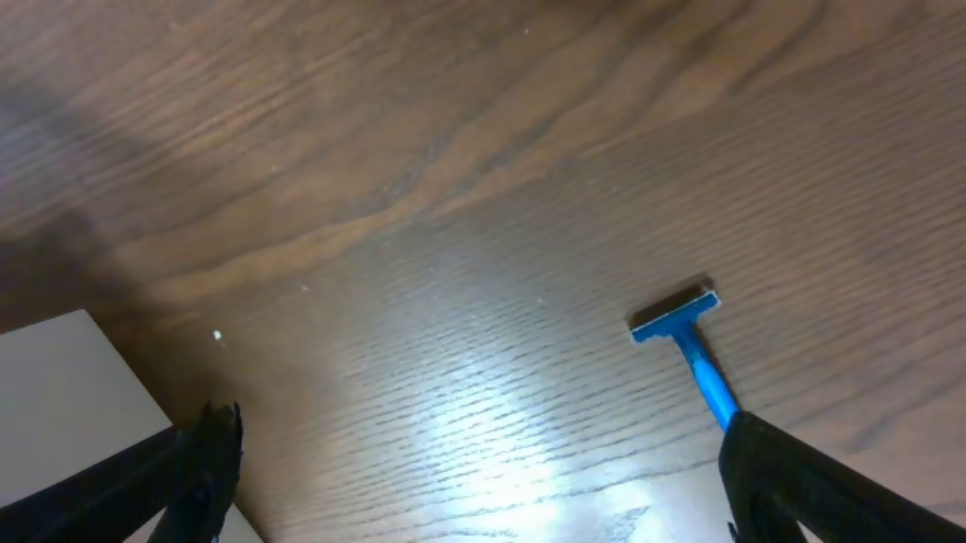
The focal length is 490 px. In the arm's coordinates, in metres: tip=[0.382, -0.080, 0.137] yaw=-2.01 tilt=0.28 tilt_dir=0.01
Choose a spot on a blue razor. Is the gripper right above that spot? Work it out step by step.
Blue razor: pixel (669, 319)
Where the gripper would land: (516, 287)
Gap right in the picture ~ 0.071 m
Gap up in the picture ~ -0.012 m
Picture right, in the arm's axes = (cos(yaw), sin(yaw)) = (cos(-2.01), sin(-2.01)) = (-0.425, -0.905)
Picture up, in the arm's axes = (-sin(yaw), cos(yaw)) = (0.905, -0.425)
Move = gap right * picture right + gap up * picture up = 0.071 * (-0.425, -0.905) + (-0.012) * (0.905, -0.425) = (-0.041, -0.059) m
New position = tip + move = (0.382, -0.080) + (-0.041, -0.059) = (0.341, -0.139) m
Distance to move = sqrt((-0.041)**2 + (-0.059)**2) = 0.072 m
Lined up (within 0.02 m)? 0.072 >= 0.02, so no
